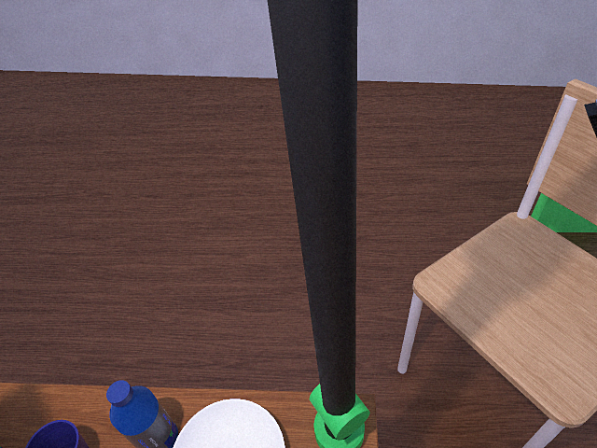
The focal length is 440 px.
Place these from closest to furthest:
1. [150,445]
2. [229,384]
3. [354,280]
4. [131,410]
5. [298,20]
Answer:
[298,20], [354,280], [131,410], [150,445], [229,384]

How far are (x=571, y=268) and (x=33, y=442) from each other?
1154mm

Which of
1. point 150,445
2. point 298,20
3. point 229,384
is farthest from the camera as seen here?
point 229,384

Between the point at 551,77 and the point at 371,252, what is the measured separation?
1.625 metres

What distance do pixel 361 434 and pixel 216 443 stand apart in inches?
8.82

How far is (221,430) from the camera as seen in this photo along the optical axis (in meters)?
0.692

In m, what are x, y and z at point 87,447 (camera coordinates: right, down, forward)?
(-0.320, 0.338, 0.664)

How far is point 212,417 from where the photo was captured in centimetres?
69.4

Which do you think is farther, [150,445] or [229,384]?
[229,384]

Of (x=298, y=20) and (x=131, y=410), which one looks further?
(x=131, y=410)

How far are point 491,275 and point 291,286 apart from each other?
0.773 meters

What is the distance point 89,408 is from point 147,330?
0.846 m

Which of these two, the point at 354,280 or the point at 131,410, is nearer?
the point at 354,280

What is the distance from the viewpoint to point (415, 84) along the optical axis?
2.603 m

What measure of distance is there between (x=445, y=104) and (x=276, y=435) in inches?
86.59

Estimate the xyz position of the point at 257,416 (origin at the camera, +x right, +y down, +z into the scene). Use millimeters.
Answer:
(-64, 302, 688)

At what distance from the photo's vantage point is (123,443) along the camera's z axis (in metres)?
0.695

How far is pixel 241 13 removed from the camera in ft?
8.258

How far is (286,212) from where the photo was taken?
6.330 ft

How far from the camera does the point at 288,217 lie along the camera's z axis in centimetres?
190.9

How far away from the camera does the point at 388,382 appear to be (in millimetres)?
1374

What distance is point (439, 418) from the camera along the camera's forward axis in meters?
1.288

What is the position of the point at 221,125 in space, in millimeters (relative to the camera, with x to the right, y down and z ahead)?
(-428, -547, 2441)
